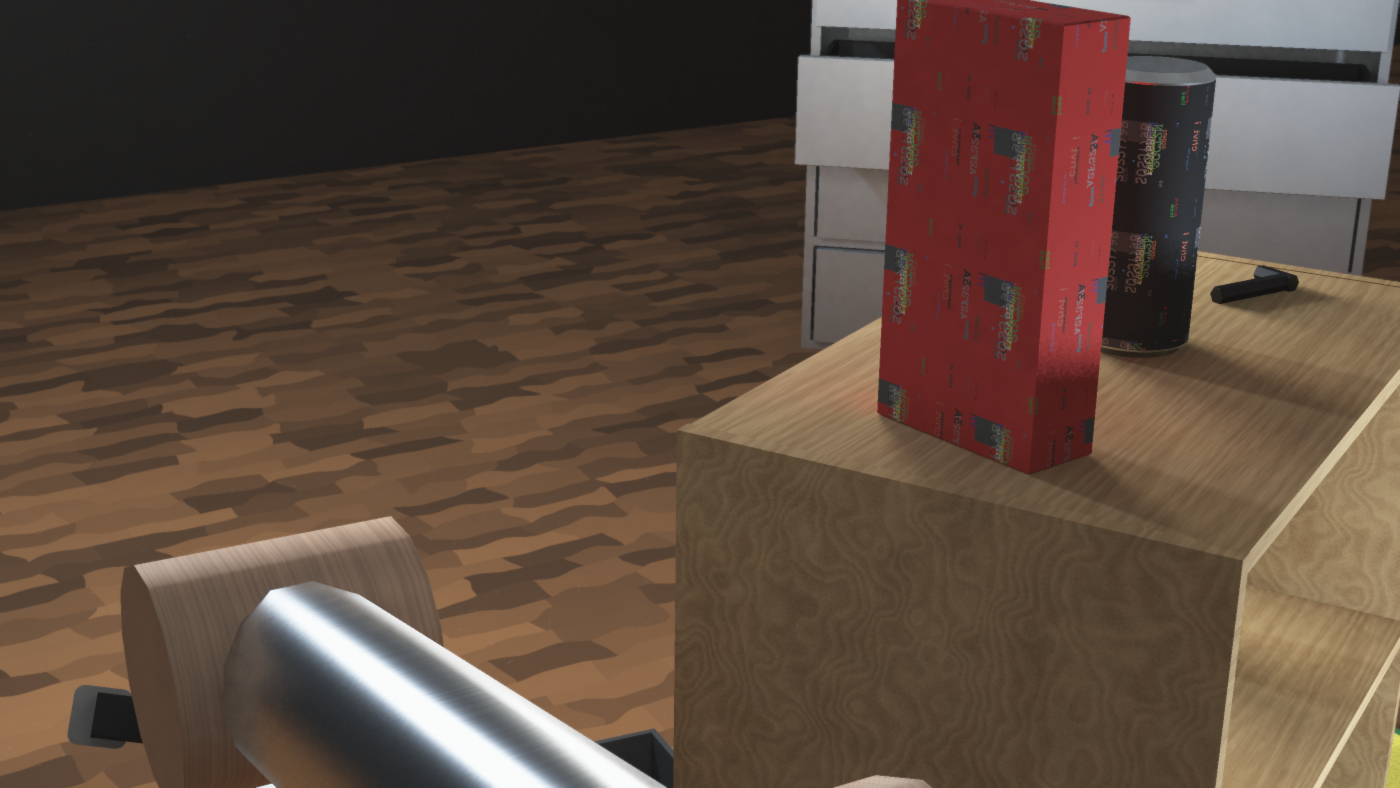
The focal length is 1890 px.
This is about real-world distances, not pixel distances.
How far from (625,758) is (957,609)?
862 millimetres

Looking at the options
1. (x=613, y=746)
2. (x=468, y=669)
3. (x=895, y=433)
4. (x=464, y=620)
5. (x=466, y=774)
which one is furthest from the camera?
(x=464, y=620)

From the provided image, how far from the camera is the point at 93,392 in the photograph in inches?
99.20

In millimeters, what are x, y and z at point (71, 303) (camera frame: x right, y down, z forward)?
(-964, -139, 2895)

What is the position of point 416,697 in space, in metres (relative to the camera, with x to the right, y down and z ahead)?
(-0.095, 0.102, 0.635)

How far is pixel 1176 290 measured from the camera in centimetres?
87.6

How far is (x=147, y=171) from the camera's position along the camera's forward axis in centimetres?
354.6

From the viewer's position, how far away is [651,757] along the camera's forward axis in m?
1.569

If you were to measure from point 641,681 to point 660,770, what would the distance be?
0.237 meters

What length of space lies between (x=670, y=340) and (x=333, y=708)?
211.1cm

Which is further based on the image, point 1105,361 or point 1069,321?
point 1105,361

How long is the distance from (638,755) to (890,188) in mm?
886

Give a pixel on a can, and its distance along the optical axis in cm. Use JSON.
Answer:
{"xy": [1157, 205], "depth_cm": 85.8}

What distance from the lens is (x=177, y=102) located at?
3.539 m

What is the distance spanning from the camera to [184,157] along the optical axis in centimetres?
357.7

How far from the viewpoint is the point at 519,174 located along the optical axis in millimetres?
3749

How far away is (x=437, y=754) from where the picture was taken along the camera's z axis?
594 millimetres

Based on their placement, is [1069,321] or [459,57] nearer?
[1069,321]

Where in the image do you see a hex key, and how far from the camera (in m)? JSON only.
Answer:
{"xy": [1255, 286], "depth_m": 0.980}
